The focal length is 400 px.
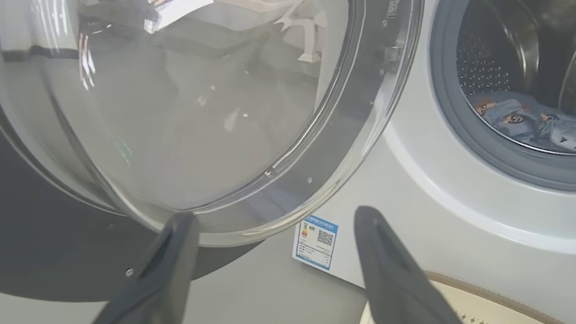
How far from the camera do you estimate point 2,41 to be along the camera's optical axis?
14.5cm

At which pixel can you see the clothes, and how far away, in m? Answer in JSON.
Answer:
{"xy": [537, 124], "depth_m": 0.560}

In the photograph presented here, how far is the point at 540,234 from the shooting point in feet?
1.604

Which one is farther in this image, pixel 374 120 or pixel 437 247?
pixel 437 247

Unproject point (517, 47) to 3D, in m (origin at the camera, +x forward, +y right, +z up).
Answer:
(0.674, 0.404, 0.200)

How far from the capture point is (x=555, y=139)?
0.523 metres

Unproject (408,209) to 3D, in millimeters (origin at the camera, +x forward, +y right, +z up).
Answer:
(542, 167, -67)

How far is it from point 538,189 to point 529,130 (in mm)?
130

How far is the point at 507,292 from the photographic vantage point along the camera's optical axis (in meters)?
0.533

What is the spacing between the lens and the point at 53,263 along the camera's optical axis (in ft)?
0.685

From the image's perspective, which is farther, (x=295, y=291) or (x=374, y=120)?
(x=295, y=291)

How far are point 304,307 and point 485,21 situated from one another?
580mm

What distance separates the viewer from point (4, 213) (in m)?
0.179

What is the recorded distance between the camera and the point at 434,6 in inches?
16.66

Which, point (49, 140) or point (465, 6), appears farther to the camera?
point (465, 6)

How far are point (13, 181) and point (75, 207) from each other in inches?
1.21

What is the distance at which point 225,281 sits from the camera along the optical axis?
668mm

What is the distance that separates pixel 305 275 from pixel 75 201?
554 mm
